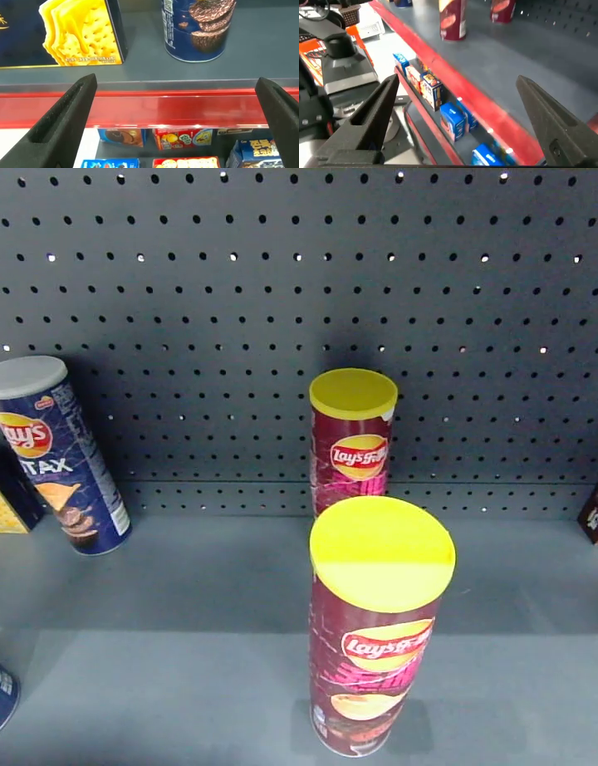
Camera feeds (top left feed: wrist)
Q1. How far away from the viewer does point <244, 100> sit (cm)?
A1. about 18.7 centimeters

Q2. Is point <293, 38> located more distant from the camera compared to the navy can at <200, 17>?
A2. yes

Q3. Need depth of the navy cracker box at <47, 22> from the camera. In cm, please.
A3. about 18.3 centimeters

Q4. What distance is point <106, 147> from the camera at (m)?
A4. about 0.569 meters

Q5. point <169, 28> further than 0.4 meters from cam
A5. no

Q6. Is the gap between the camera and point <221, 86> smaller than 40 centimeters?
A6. yes

